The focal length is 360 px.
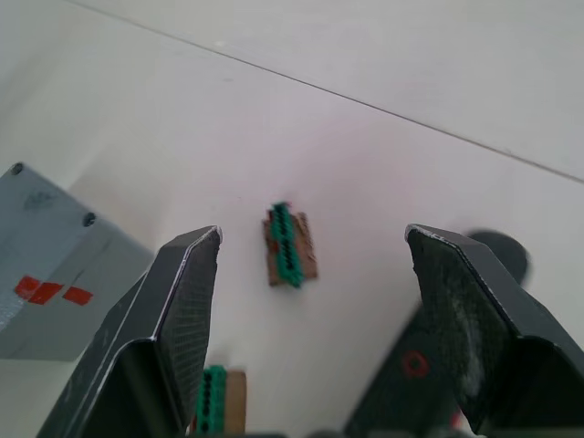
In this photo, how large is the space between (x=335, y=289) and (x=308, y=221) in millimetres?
41

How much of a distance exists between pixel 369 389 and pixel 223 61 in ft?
0.831

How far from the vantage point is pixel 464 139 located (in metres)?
0.208

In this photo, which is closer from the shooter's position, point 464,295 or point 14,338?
point 464,295

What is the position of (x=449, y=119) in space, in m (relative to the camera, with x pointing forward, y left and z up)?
(0.216, -0.095, 0.058)

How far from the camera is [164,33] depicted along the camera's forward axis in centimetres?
31.9

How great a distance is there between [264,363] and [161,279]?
0.369 ft

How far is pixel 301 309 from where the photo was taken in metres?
0.174

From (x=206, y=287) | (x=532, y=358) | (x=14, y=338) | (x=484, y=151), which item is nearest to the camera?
(x=532, y=358)

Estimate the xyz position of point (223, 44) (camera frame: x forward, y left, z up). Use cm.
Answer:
(29.5, 5.7, 14.3)

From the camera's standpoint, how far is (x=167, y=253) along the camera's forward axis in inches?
3.01

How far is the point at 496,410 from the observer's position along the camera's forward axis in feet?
0.213

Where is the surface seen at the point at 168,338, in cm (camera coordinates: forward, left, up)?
(6.2, 2.1, -2.1)

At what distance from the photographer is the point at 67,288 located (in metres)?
0.155

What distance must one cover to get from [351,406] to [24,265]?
0.489 feet

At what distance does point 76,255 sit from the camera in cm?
15.0

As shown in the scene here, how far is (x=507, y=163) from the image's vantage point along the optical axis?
195mm

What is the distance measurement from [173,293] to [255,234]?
134mm

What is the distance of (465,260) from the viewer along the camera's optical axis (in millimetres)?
72

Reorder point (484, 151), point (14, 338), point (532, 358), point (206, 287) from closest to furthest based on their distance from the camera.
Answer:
1. point (532, 358)
2. point (206, 287)
3. point (14, 338)
4. point (484, 151)

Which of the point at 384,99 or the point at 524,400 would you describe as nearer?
the point at 524,400

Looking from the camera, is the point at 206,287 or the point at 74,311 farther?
the point at 74,311
